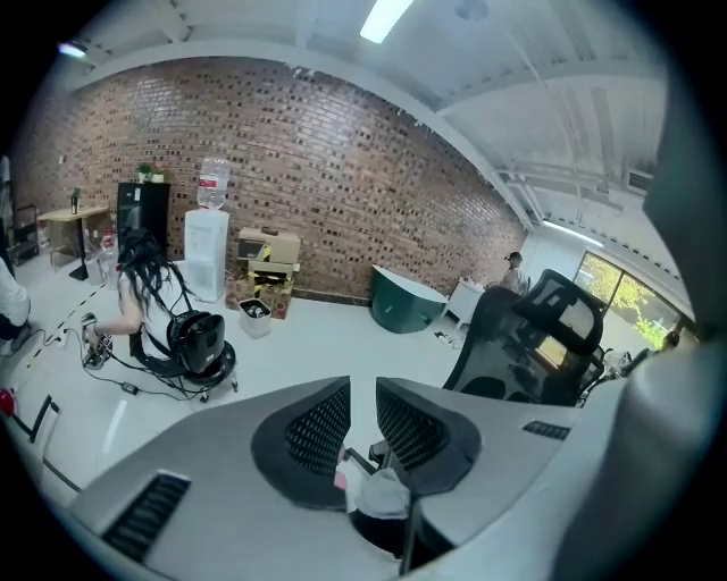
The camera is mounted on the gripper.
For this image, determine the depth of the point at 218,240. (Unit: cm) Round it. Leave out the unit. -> 126
